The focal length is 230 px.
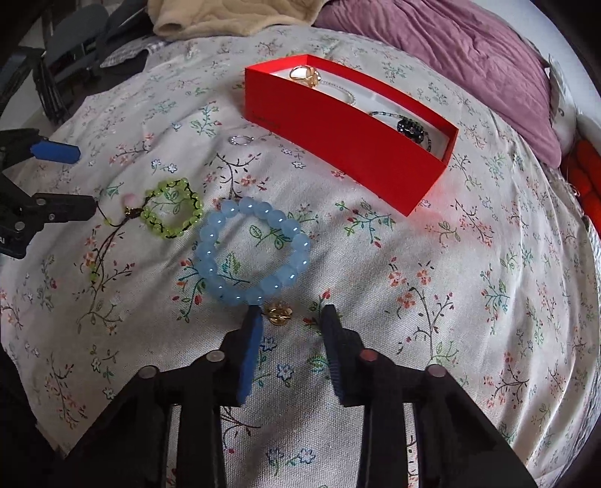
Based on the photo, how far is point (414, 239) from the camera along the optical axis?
0.147 meters

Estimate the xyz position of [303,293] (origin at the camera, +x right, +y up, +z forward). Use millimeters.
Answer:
(5, -22, 130)

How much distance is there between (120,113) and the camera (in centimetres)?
20.0

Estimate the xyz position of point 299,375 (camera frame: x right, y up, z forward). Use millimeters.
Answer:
(3, -62, 106)

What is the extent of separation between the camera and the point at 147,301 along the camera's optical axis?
4.39 inches

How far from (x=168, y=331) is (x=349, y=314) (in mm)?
101

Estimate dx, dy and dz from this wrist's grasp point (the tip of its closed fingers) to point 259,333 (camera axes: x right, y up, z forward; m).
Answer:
(-0.017, 0.001, -0.030)

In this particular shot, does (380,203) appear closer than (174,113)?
Yes

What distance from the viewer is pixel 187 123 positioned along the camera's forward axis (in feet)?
0.575

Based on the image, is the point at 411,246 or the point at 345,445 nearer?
the point at 345,445

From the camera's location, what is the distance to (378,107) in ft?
0.580

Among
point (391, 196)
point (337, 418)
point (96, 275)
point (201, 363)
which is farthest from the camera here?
point (391, 196)

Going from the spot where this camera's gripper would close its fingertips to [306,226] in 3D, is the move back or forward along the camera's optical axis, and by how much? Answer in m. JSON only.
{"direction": "forward", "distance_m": 0.020}

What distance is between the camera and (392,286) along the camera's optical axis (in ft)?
0.428

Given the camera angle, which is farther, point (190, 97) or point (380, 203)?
point (190, 97)

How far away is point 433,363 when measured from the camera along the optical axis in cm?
11.1

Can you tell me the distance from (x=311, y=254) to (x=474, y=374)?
0.476 feet

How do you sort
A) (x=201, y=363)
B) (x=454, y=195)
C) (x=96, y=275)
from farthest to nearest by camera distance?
(x=454, y=195), (x=96, y=275), (x=201, y=363)

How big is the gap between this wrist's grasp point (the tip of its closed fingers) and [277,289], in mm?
20

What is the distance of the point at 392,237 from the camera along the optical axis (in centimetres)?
14.8

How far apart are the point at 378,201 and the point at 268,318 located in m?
0.117

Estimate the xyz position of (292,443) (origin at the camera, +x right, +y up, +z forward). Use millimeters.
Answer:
(-1, -91, 83)

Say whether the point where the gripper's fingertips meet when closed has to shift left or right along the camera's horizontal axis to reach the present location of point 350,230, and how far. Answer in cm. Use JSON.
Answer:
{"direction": "right", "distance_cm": 3.6}

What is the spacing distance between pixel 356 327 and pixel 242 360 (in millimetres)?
69

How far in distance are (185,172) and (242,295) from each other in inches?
4.33

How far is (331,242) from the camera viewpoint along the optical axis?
14.4 cm

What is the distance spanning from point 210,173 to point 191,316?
105 millimetres
